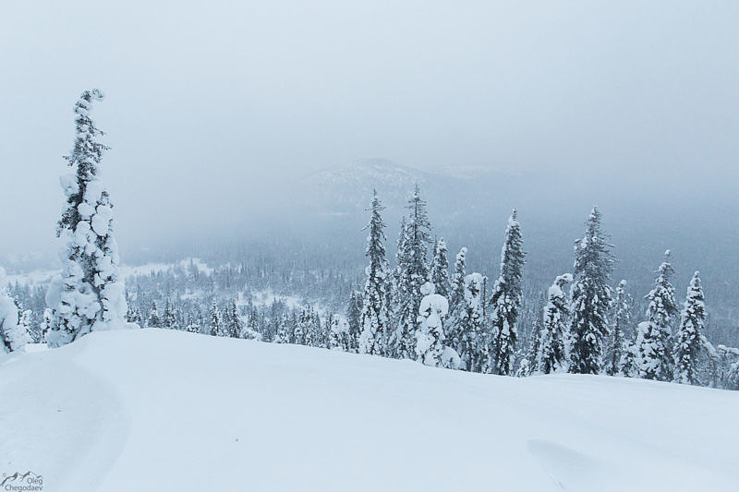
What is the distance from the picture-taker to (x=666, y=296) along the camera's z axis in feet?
74.2

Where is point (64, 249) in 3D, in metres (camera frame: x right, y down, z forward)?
(-12.46, 0.15, 13.87)

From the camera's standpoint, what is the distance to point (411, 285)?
23.0 metres

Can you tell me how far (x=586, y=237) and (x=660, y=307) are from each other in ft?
24.4

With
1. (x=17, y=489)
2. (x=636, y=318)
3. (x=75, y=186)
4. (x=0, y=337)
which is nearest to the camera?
(x=17, y=489)

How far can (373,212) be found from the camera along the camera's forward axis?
22953 mm

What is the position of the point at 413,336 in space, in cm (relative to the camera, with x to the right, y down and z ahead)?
(301, 622, 2333)

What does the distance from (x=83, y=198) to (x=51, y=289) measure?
13.0 ft

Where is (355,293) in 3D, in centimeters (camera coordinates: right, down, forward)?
(-174, 572, 4125)

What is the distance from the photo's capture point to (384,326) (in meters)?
24.7

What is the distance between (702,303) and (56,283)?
122 ft

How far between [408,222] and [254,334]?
28507 mm

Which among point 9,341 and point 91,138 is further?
point 9,341

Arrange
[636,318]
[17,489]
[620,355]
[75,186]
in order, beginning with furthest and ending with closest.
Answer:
[636,318], [620,355], [75,186], [17,489]

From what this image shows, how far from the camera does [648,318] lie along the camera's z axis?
2370cm

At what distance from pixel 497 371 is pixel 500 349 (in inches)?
87.7

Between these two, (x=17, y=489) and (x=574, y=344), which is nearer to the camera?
(x=17, y=489)

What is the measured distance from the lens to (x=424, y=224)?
2262cm

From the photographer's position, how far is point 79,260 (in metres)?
14.2

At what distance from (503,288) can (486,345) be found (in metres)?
4.97

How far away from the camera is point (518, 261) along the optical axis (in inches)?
898

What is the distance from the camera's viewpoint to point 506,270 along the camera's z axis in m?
22.8

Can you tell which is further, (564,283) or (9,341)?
(564,283)
